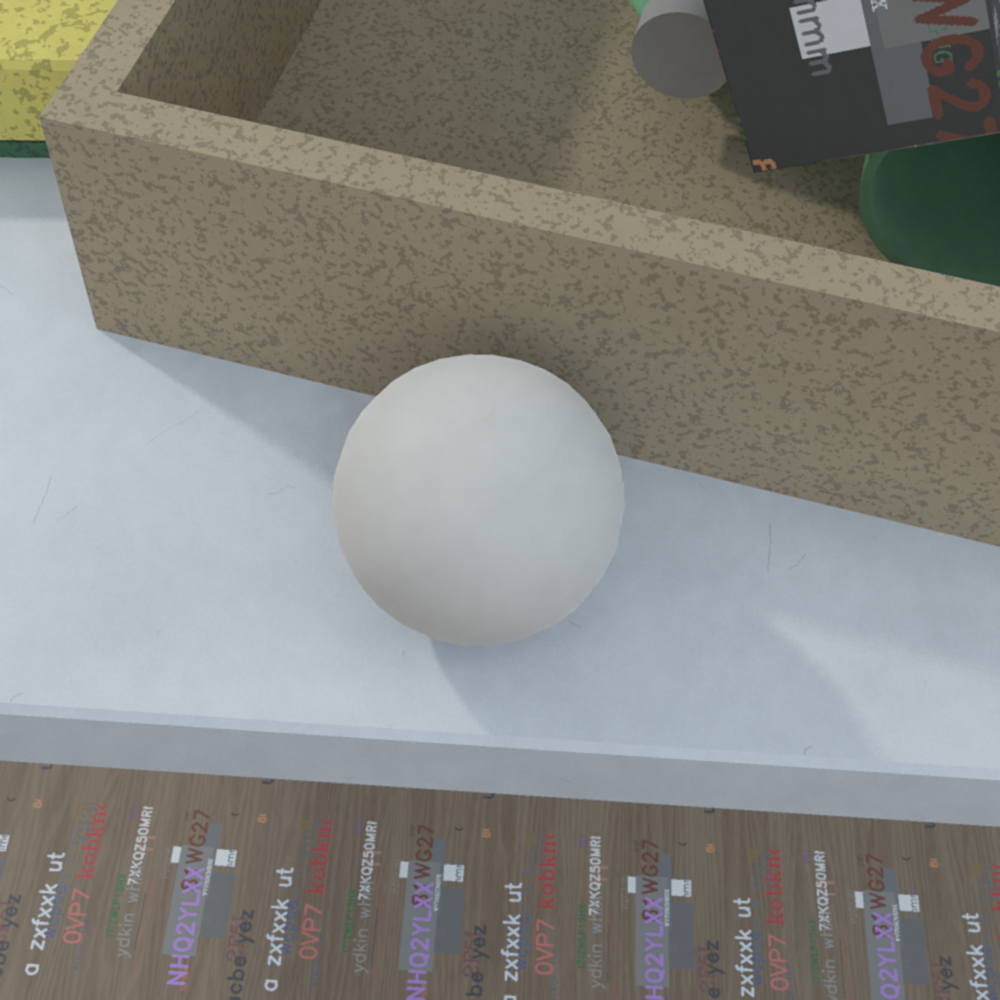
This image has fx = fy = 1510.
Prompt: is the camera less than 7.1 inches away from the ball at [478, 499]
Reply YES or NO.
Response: NO

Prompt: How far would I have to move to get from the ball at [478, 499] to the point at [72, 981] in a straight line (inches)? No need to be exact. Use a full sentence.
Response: Going straight from the ball at [478, 499] to the point at [72, 981] covers 31 inches.

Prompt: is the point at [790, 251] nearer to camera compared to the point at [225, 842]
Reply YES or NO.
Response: YES

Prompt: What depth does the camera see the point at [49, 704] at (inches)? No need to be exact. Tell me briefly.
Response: The depth at the point at [49, 704] is 14 inches.

